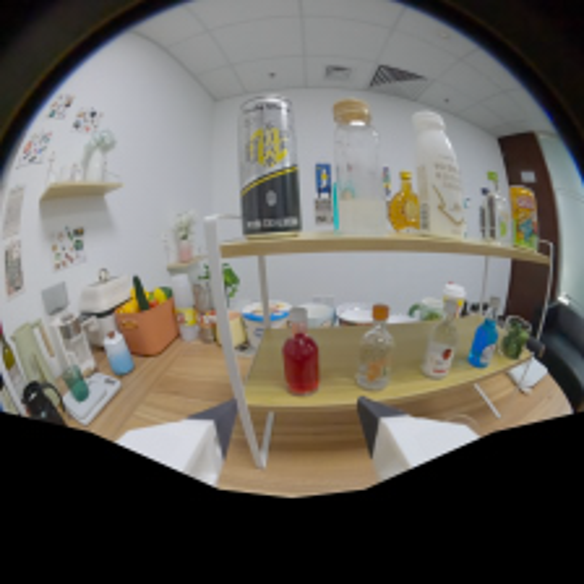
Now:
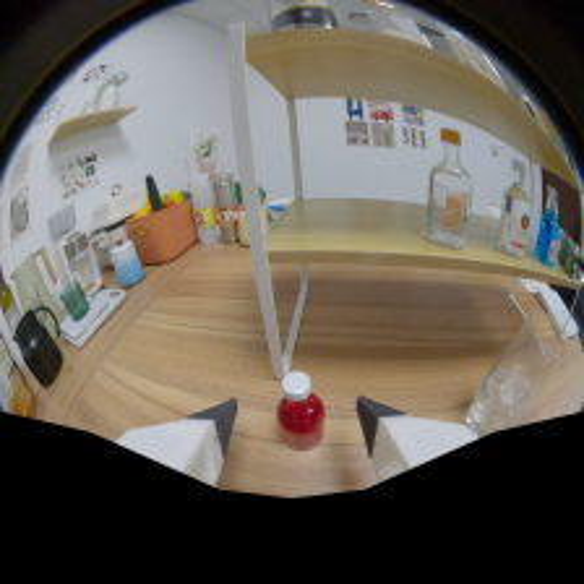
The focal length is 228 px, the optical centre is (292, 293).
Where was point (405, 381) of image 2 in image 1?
[354, 465]
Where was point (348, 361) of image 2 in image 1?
[310, 453]
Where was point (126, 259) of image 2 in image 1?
[118, 352]
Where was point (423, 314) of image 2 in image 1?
hidden
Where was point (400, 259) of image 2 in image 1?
[333, 407]
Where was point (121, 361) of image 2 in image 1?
hidden
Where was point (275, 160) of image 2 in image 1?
hidden
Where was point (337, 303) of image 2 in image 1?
hidden
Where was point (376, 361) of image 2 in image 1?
[332, 452]
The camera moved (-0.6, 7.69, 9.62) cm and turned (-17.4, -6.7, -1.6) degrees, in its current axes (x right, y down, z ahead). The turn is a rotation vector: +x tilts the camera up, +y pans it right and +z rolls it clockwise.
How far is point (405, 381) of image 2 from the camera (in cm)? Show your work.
Same point in image 1: (354, 465)
Lens distortion: too large to triangulate
Depth by eye ≈ 22.6 cm
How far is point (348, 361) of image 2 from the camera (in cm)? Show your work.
Same point in image 1: (310, 453)
Lens distortion: too large to triangulate
Depth by eye ≈ 26.4 cm
